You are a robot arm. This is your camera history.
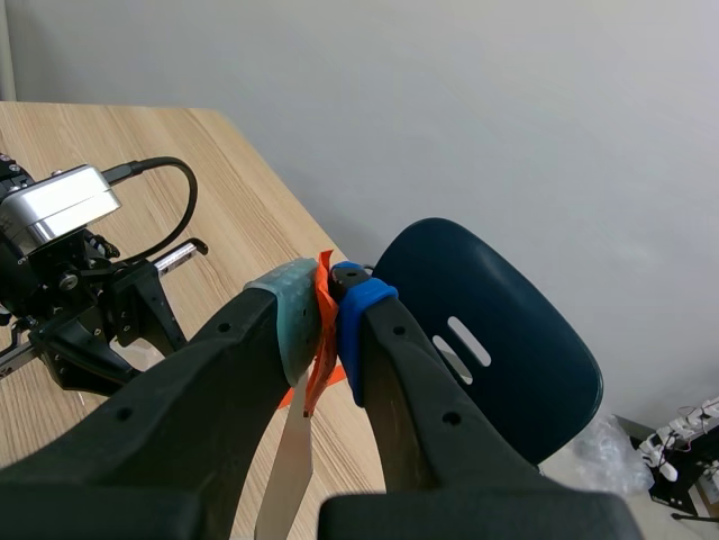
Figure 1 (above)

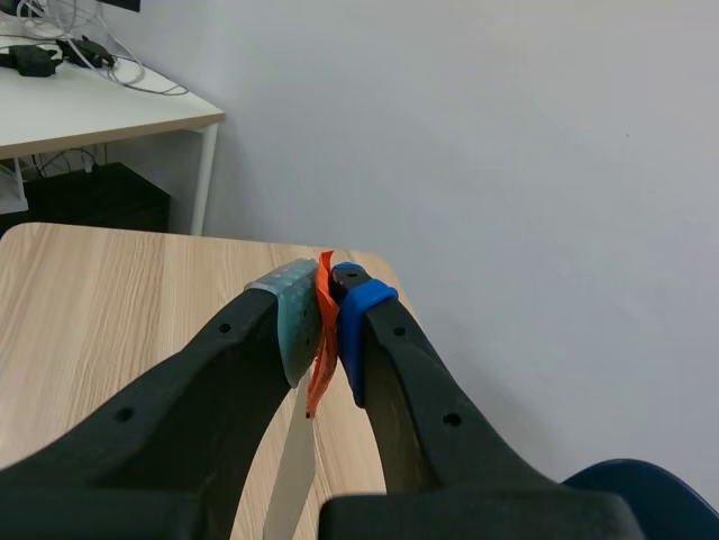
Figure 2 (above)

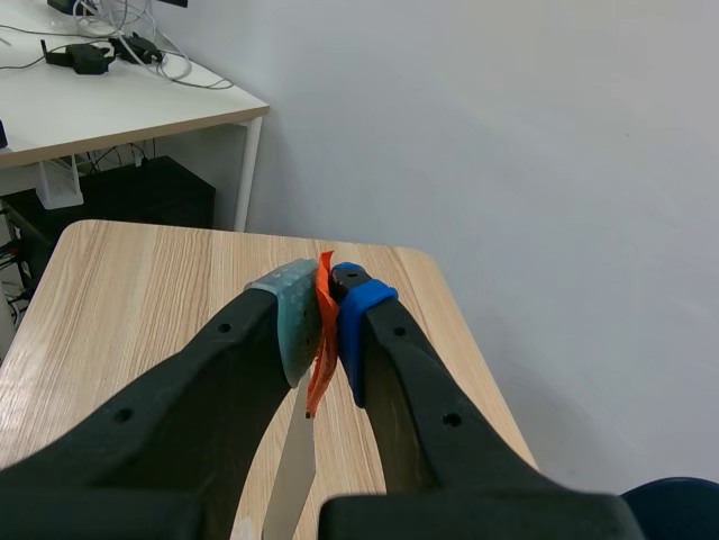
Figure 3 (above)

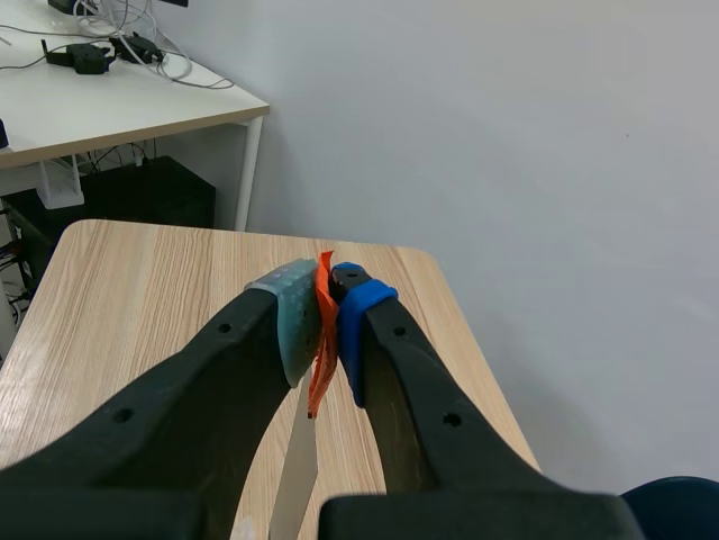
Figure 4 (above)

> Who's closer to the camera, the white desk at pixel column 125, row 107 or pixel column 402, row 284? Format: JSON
{"result": "pixel column 402, row 284"}
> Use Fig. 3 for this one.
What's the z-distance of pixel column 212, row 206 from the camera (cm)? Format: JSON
{"result_cm": 139.4}
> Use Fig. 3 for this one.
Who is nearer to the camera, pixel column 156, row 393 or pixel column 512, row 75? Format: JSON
{"result": "pixel column 156, row 393"}
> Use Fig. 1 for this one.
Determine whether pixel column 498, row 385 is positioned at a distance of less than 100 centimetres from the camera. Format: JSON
{"result": true}
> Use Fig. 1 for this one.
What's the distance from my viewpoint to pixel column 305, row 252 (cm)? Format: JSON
{"result_cm": 73.1}
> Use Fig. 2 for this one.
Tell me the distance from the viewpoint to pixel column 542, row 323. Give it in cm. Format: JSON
{"result_cm": 98.5}
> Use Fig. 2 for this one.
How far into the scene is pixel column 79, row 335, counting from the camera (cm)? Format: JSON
{"result_cm": 53.3}
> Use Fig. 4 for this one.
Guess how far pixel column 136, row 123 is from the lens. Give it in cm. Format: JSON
{"result_cm": 99.7}
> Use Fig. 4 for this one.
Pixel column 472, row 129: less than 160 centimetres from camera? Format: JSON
{"result": true}
